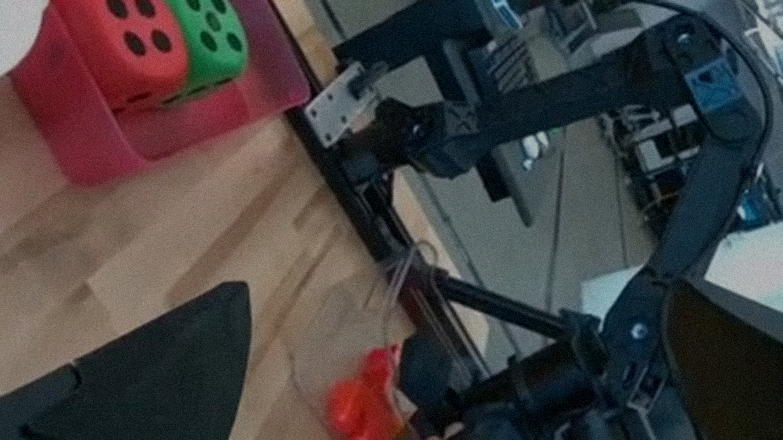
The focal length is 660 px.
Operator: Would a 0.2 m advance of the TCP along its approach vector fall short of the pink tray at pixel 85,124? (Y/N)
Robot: Y
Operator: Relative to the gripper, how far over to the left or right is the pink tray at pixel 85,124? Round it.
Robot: Left: 0.21 m
